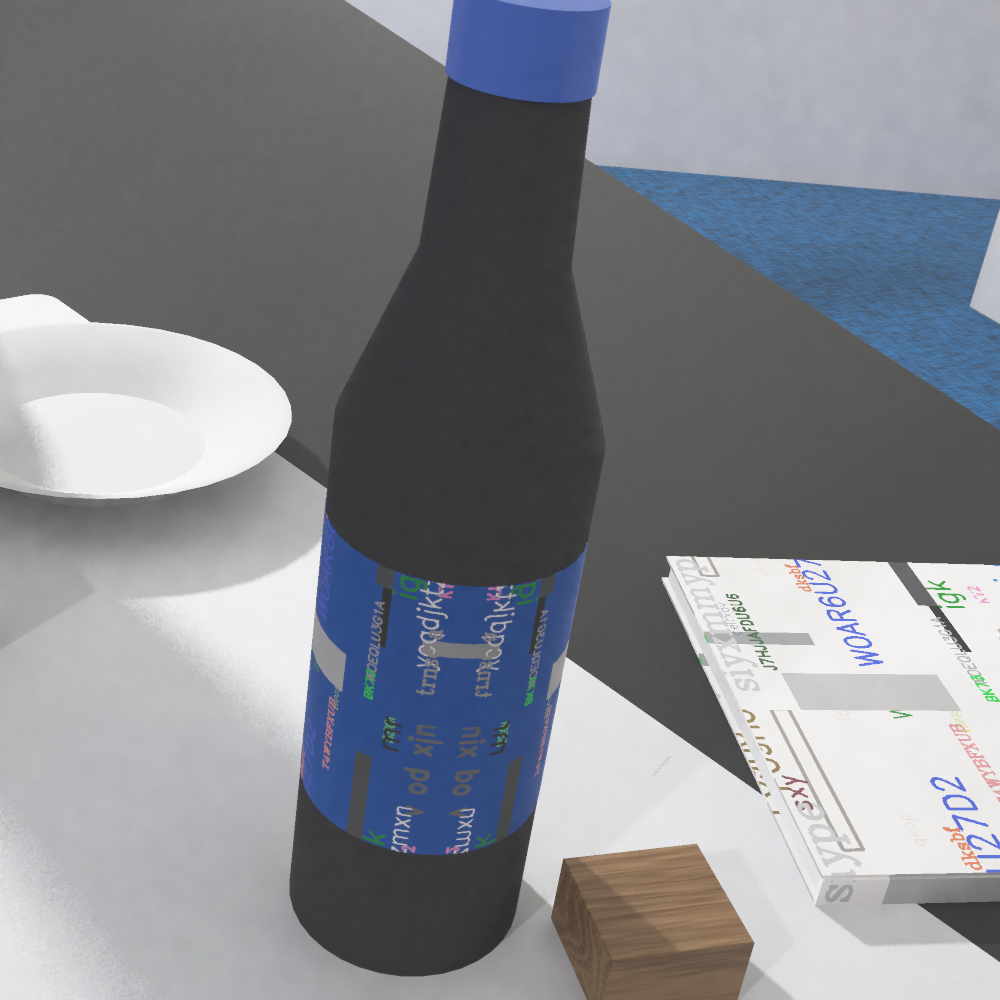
From the camera's point of view, which is nearer: the plate at (128,413) or the bottle at (457,520)?
It's the bottle.
Please verify whether the lens is less than 700 mm from the point at (425,903). Answer yes or no.
yes
What is the depth value of the point at (530,735)?
357 mm.
I'd like to know which is nearer the camera: the block at (650,926) or the point at (357,303).
Should be the block at (650,926).
For this image, determine the depth of the point at (602,125).
Estimated at 3400 mm.
